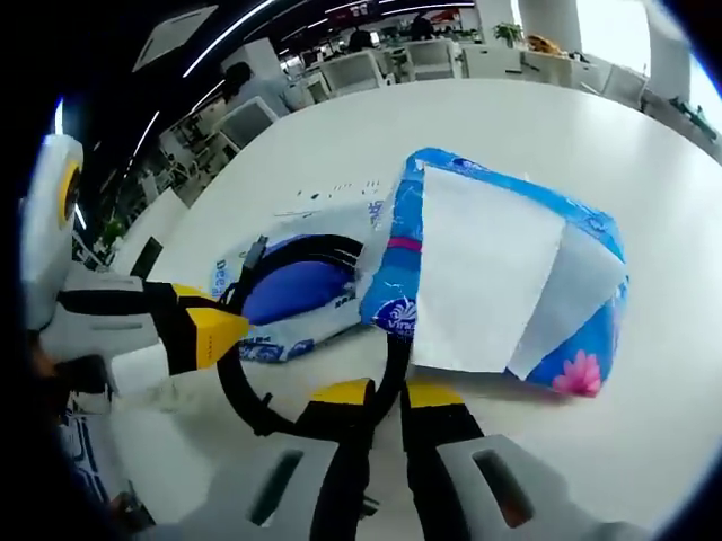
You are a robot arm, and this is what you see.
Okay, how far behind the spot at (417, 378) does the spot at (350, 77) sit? Estimated 1361 mm.
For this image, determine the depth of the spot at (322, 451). Estimated at 55 mm.
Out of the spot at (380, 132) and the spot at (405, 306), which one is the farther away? The spot at (380, 132), I'd say.
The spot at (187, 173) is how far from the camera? 2891 mm, roughly.
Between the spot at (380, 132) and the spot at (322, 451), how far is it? 414 mm
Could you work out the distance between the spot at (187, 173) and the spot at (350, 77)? About 3376 mm.
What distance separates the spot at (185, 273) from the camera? It's 306 mm away.
